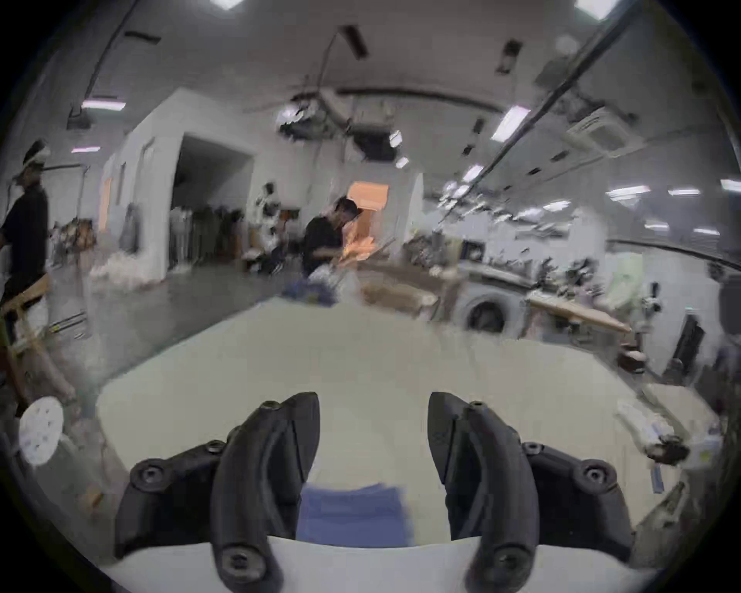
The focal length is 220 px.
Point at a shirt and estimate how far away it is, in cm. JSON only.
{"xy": [320, 233], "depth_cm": 180.8}
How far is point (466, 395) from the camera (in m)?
0.59
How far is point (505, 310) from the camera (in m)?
1.56
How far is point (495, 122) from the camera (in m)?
4.76
